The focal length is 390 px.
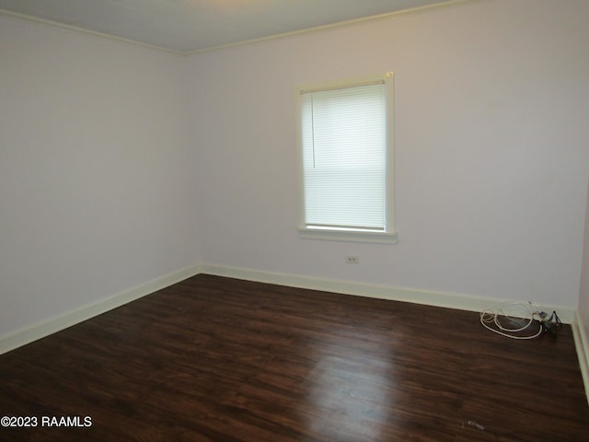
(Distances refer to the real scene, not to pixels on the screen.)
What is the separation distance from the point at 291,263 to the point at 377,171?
1454 millimetres

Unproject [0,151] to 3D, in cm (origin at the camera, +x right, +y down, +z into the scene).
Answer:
(-231, -55, 305)

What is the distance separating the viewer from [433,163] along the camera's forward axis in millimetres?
3533

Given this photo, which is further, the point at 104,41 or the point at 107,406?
the point at 104,41

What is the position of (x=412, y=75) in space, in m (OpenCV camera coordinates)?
(1.06, -1.30, 3.49)

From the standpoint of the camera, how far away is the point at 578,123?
298 centimetres

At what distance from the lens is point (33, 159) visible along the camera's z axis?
3.27 meters

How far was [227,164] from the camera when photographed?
4.65 metres

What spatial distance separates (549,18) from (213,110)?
336 cm

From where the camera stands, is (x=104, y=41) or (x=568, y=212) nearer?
(x=568, y=212)

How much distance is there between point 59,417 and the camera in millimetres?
2330

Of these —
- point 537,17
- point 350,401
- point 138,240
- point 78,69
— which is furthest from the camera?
point 138,240

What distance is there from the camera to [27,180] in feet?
10.6

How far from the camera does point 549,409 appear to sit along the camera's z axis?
2.23 meters

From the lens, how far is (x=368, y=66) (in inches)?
143

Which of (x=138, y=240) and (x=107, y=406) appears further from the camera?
(x=138, y=240)

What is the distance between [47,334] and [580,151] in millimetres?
4675

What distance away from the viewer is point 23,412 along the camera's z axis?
238 cm

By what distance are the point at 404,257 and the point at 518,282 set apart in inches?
39.0

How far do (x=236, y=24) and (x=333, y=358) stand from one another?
3.06 m

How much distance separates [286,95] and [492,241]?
2.48m

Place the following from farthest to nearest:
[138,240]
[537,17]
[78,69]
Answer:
[138,240], [78,69], [537,17]

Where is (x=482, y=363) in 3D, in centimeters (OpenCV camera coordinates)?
(133, 100, 273)
